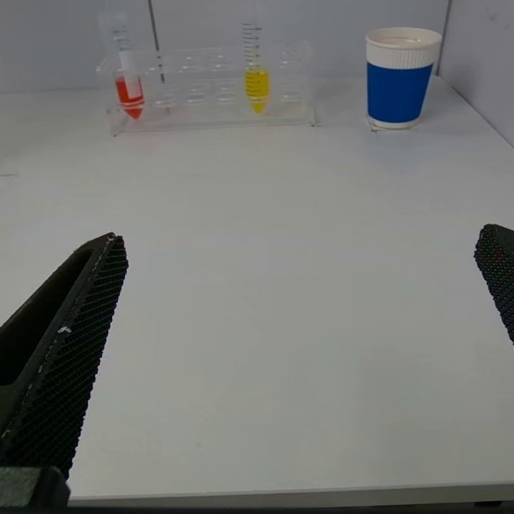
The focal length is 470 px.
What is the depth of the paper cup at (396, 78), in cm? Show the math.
Real size ≈ 6.4 cm
Edges: (367, 78), (429, 78)
Size in the image = 429 − 367 = 62 px
Distance from the camera = focal length × real size ÷ size in the image = 470 × 6.4 ÷ 62 = 48.5 cm
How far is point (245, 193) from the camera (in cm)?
42.0
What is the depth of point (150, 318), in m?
0.301
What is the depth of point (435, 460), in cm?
21.9
